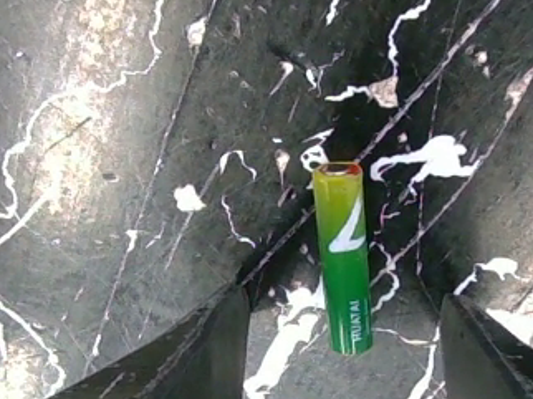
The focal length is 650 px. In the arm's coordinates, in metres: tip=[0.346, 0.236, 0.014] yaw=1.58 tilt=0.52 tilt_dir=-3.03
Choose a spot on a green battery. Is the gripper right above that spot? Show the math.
Green battery: at (340, 239)
Going straight down, the gripper lands at: (339, 313)
Gap right in the image ≈ 0.001 m
Gap up in the image ≈ 0.021 m
Image right, in the arm's axes = (cos(yaw), sin(yaw)) = (cos(1.58), sin(1.58)) = (-0.009, 1.000)
Image up, in the arm's axes = (-sin(yaw), cos(yaw)) = (-1.000, -0.009)
Move = gap right × image right + gap up × image up = 0.001 × (-0.009, 1.000) + 0.021 × (-1.000, -0.009) = (-0.021, 0.001) m
Target = tip + move = (0.346, 0.236) + (-0.021, 0.001) = (0.325, 0.237) m
Length of the move = √((-0.021)² + 0.001²) = 0.021 m
Lined up (within 0.02 m)? 0.021 ≥ 0.02, so no
